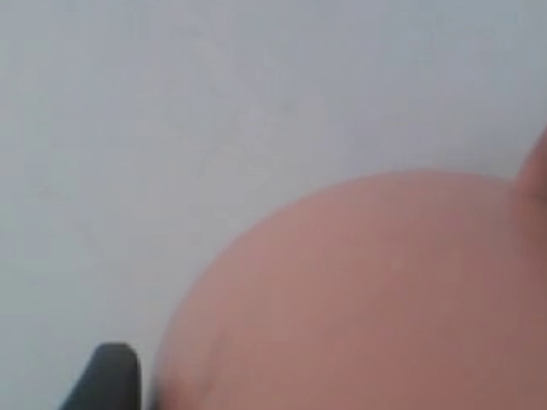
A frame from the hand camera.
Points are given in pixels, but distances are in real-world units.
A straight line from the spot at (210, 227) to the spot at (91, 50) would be 3.3 cm long.
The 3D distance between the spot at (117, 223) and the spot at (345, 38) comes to 4.6 cm.
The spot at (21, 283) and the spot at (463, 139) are 7.5 cm apart.
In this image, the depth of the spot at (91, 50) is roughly 12.9 cm.
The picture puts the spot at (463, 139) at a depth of 14.1 cm.
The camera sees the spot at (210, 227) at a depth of 13.6 cm.
